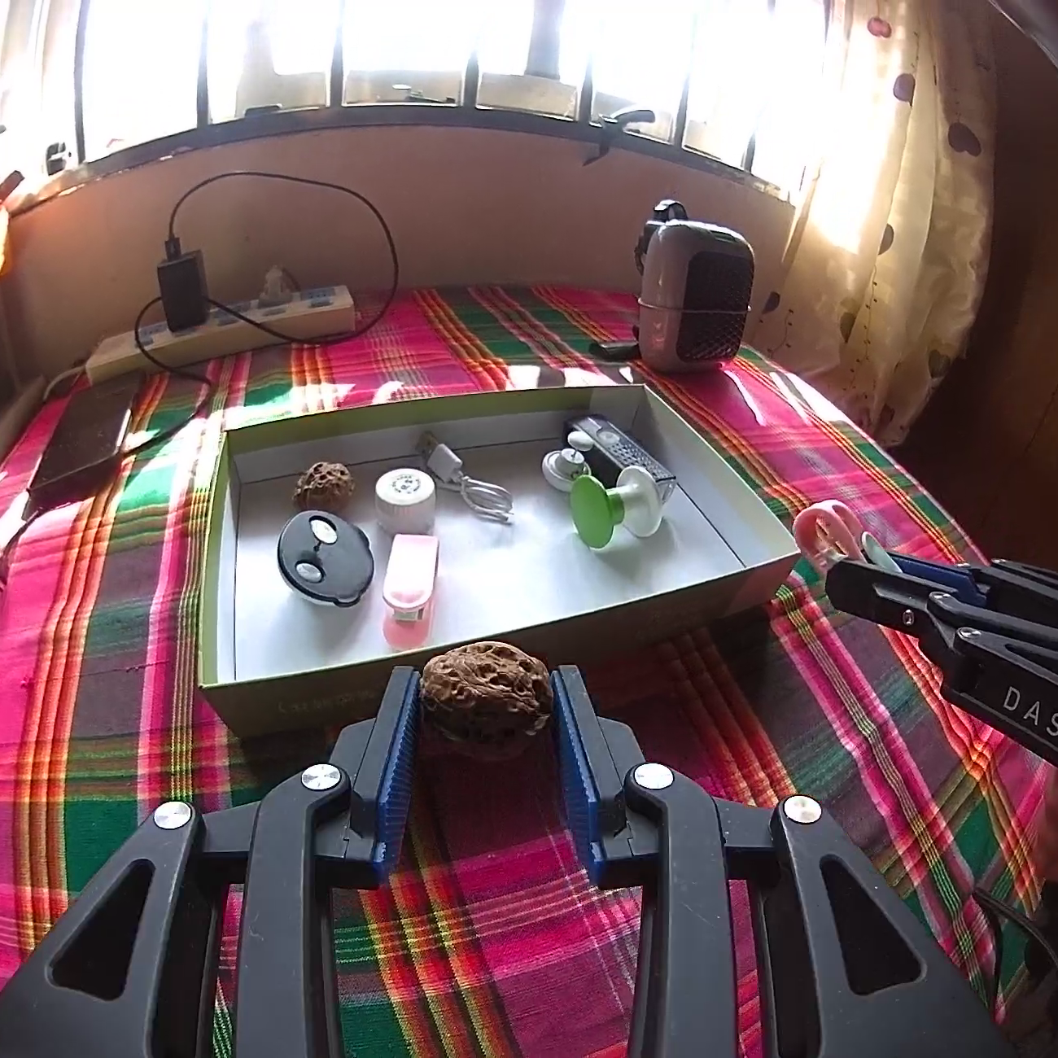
Q1. Determine the physical width of the brown wrinkled walnut at (485, 696). Answer in cm. Roughly is fine. Format: JSON
A1. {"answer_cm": 3}

Q2. Work out which of the pink clip at (824, 531) and the box at (250, 648) is closer to the camera. Format: JSON
A2. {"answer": "pink clip"}

